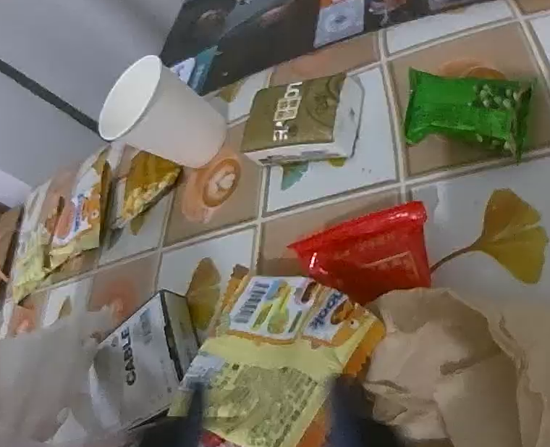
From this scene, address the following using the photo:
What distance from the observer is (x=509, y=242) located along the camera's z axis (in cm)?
17.2

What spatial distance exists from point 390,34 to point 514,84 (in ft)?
0.317

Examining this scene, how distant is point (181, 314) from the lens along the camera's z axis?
10.35 inches

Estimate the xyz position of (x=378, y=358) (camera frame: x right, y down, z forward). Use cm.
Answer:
(4.6, 5.8, 18.5)

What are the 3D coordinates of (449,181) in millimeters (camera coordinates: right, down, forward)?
(82, -21, 201)

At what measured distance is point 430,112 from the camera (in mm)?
210

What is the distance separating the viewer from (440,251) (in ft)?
0.623

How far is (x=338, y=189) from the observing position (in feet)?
0.778

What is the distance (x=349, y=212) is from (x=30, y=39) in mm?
1022

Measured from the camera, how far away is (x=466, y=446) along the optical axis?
0.486ft

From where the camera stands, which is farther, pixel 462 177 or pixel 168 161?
pixel 168 161

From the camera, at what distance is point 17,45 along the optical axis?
2.977 feet

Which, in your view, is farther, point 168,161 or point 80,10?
point 80,10

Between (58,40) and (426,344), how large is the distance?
105.4 cm

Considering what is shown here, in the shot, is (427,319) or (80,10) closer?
(427,319)

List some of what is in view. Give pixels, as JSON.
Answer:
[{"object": "yellow snack wrapper", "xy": [278, 357]}]

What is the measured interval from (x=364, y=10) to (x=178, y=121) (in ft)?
0.659

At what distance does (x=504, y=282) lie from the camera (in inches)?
6.57
